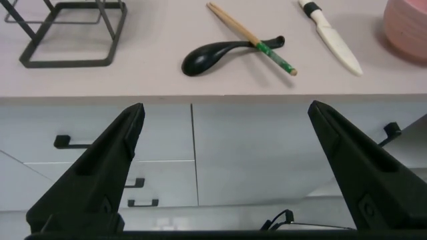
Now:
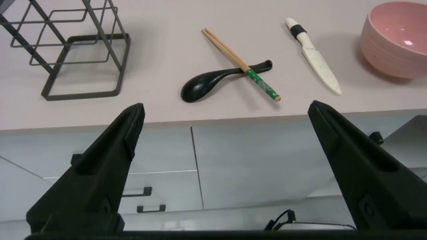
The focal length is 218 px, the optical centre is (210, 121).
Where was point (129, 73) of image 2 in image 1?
[123, 43]
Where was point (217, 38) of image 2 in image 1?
[223, 11]
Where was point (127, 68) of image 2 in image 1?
[121, 38]
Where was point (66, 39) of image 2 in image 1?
[54, 5]
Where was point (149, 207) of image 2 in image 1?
[140, 201]
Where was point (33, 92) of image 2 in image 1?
[11, 58]
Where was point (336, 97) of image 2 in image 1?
[356, 77]
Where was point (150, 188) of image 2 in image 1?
[142, 179]
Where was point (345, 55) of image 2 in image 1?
[364, 36]
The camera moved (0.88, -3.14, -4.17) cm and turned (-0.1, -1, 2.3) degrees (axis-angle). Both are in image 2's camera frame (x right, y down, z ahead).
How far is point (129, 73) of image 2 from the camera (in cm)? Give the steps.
In image 1: (123, 43)
Lens distortion: small
With the camera's turn undone = (123, 43) rotated by (0.1, 1, -2.3) degrees = (124, 47)
Shift in y = 47 − 73 = -26 px
Pixels from centre = 47 − 121 = -74 px
Depth = (focal length × move down − pixels from centre × move ahead) / shift = (218 × (-3.14) − (-74) × (-4.17)) / (-26) = (-684.52 − 308.58) / (-26) = -993.1 / (-26) = 38.2 cm
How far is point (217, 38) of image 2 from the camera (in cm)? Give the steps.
In image 1: (223, 11)
Lens distortion: small
With the camera's turn undone = (223, 11) rotated by (0.1, 1, -2.3) degrees = (222, 10)
Shift in y = 10 − 38 = -28 px
Pixels from centre = 10 − 121 = -111 px
Depth = (focal length × move down − pixels from centre × move ahead) / shift = (218 × (-3.14) − (-111) × (-4.17)) / (-28) = (-684.52 − 462.87) / (-28) = -1147.39 / (-28) = 41.0 cm
